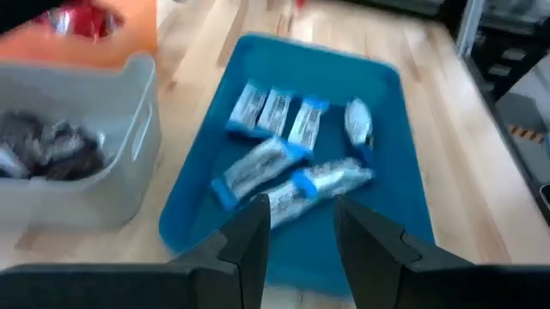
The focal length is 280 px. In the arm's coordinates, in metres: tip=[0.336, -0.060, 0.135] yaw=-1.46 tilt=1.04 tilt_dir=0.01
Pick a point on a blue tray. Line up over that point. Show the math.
Blue tray: pixel (335, 76)
Where the gripper would land: (259, 292)
Error right in the picture: about 0.076 m
Error up in the picture: about 0.235 m
Picture right, in the arm's axes = (cos(yaw), sin(yaw)) = (cos(-1.46), sin(-1.46)) = (0.111, -0.994)
Picture up, in the arm's axes = (-sin(yaw), cos(yaw)) = (0.994, 0.111)
Move = error right * picture right + error up * picture up = 0.076 * (0.111, -0.994) + 0.235 * (0.994, 0.111) = (0.242, -0.049) m
Target = tip + move = (0.336, -0.060) + (0.242, -0.049) = (0.578, -0.109) m
Length of the move = sqrt(0.242^2 + (-0.049)^2) = 0.247 m
Lined up already (within 0.02 m)? 0.247 >= 0.02, so no
